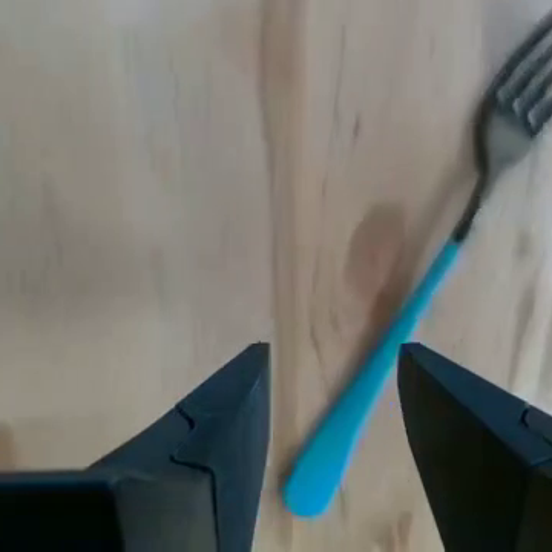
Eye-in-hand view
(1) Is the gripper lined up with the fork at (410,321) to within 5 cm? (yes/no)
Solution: Yes
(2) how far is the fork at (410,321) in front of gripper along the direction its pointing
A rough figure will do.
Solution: 0.03 m from the fingertips.
